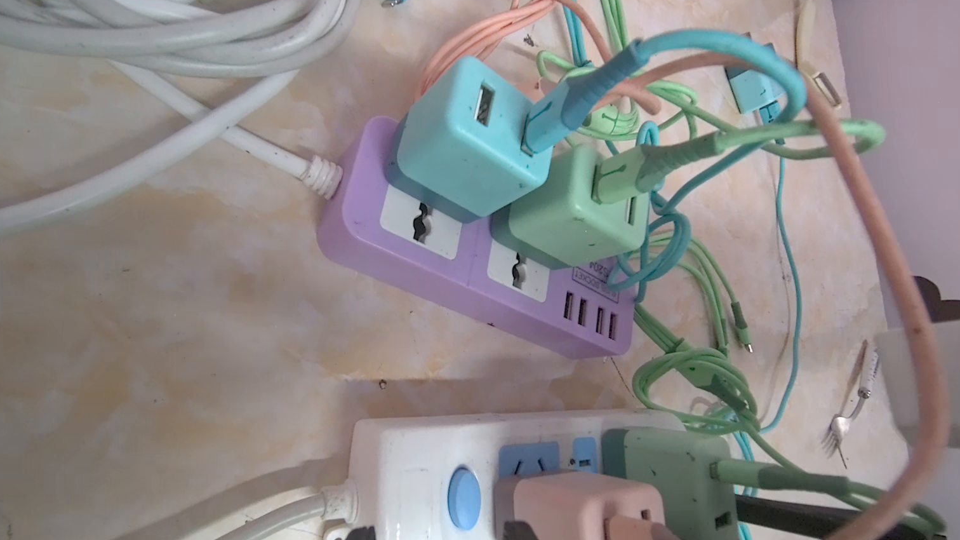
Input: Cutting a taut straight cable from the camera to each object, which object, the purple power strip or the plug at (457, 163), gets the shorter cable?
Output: the plug
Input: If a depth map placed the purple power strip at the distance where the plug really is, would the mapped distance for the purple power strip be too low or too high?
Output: too low
